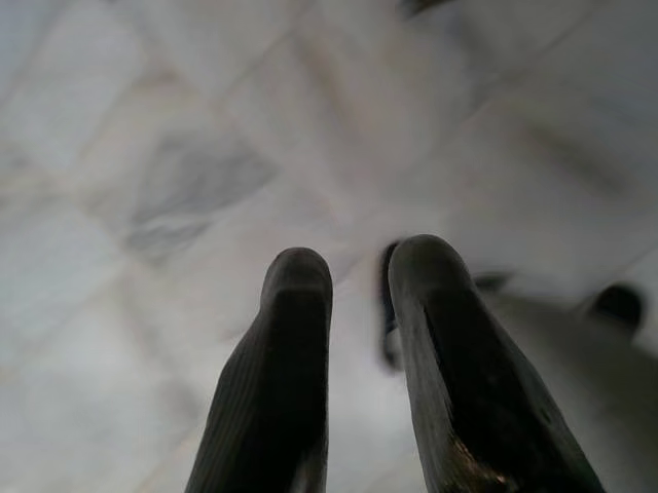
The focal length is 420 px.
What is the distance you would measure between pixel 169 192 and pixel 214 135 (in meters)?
0.113

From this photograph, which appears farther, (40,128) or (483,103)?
(40,128)

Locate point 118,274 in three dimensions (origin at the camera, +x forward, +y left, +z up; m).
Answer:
(0.668, 0.336, -0.048)

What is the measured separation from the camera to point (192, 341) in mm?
658

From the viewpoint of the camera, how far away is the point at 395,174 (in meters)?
0.628

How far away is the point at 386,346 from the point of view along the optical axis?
0.639m

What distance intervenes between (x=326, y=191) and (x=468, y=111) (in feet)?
0.811

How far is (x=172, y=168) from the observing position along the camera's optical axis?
0.650m

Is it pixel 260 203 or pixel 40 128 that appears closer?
pixel 260 203

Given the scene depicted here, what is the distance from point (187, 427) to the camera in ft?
2.190

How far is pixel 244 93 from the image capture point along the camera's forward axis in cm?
63.4

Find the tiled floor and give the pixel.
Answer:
(154,155)

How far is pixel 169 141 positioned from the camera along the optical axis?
0.651m

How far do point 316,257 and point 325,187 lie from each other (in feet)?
1.766

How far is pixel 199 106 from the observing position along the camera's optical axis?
0.642 metres

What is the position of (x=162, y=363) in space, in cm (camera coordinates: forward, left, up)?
(66.5, 26.5, -18.8)

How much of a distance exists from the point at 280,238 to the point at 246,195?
0.273 ft

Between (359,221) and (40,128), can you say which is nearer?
(359,221)
